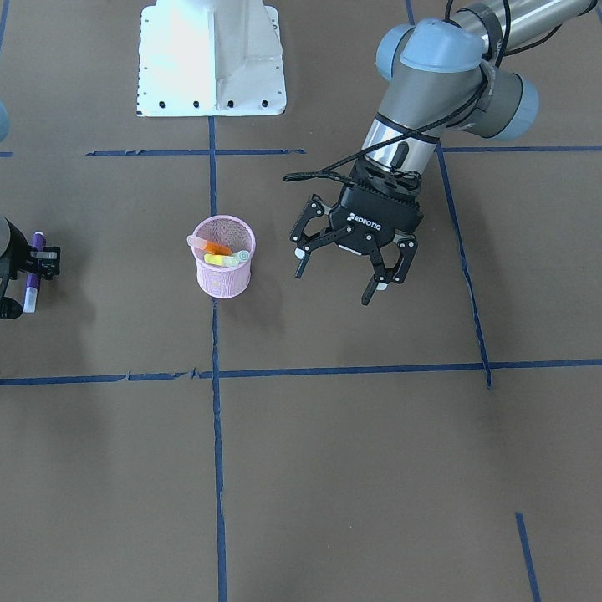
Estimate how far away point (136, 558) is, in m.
0.73
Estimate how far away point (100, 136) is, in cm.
100.5
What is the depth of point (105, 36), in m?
1.09
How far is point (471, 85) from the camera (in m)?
0.60
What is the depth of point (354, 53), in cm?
111.3
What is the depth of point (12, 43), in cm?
107.6
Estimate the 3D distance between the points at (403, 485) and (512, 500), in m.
0.15
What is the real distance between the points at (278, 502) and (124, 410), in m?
0.25
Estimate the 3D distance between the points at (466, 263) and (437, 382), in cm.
21.1
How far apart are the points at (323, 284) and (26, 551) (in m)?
0.55
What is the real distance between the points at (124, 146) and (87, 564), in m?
0.66
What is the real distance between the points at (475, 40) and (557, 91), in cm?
64.1
